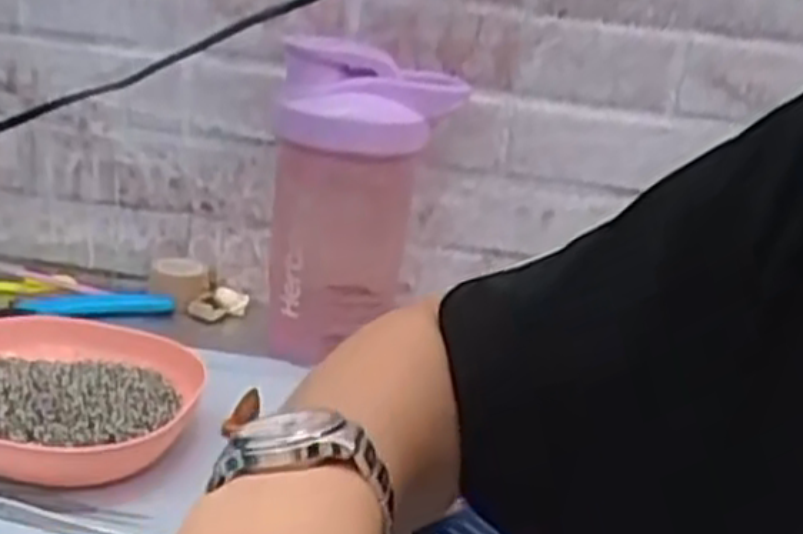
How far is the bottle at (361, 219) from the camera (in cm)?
59.8
